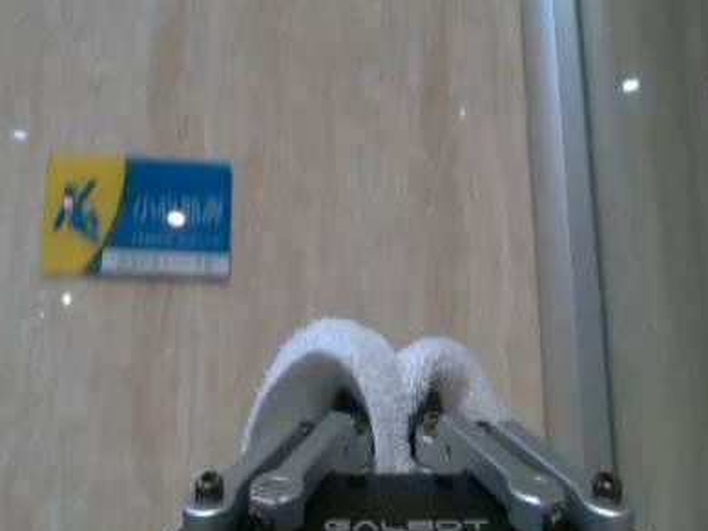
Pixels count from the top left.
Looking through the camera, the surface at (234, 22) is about 404 mm away.
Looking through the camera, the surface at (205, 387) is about 363 mm away.
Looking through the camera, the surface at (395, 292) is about 392 mm away.
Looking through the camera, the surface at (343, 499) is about 128 mm away.
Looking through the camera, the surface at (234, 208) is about 383 mm away.
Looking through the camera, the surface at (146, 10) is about 395 mm away.
